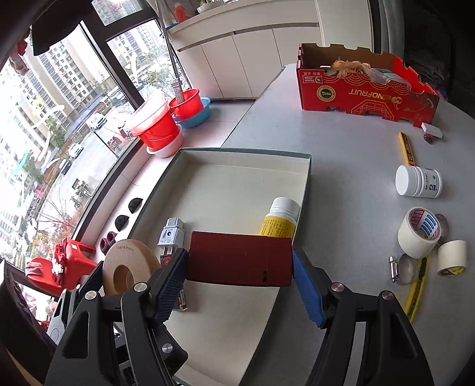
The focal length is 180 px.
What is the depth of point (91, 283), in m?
0.127
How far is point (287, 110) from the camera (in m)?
0.314
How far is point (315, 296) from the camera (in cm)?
6.8
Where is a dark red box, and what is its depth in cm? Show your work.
Position in the image: (239, 258)
Edge pixels: (238, 286), (241, 234)
Apparent size = sqrt((241 - 238)^2 + (286 - 234)^2) = 52 px
Physical size: about 3.2 cm
Depth = focal length * physical size / apparent size = 180 * 3.2 / 52 = 11.1 cm
